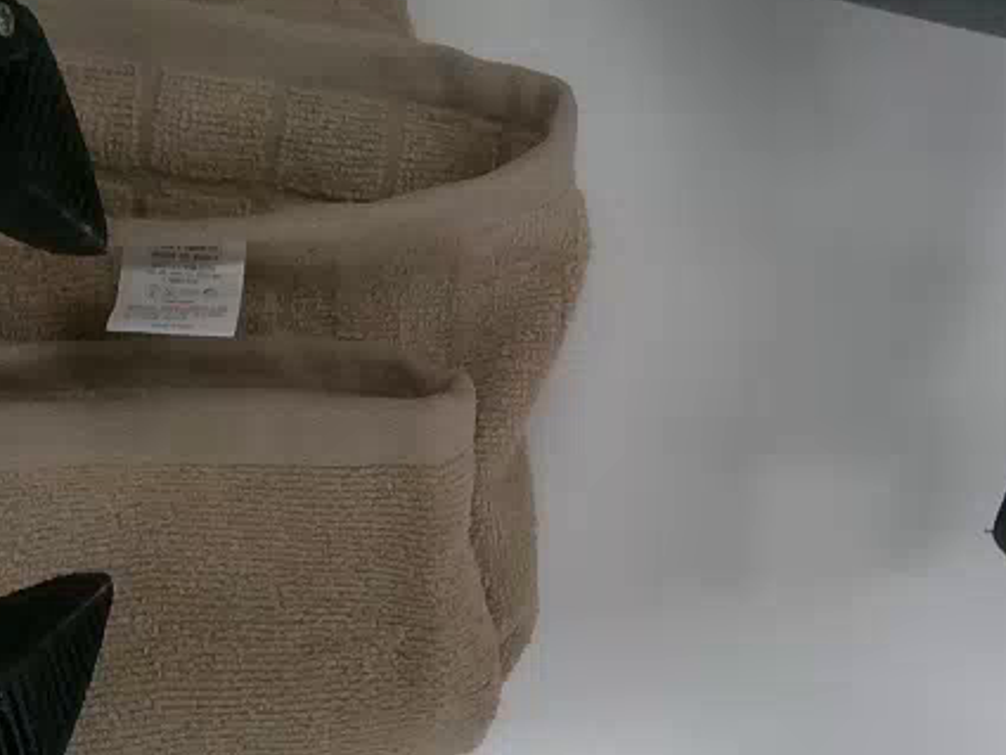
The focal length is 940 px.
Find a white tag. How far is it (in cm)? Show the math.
Position in the image: (181, 287)
Edges: (119, 284), (241, 290)
Size in pixels = √((241 − 119)² + (290 − 284)²) = 122 px
Physical size ≈ 2.9 cm
Depth = focal length × physical size / size in pixels = 940 × 2.9 / 122 = 22.3 cm
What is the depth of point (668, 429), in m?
0.325
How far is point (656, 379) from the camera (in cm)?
32.0
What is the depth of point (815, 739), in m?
0.379
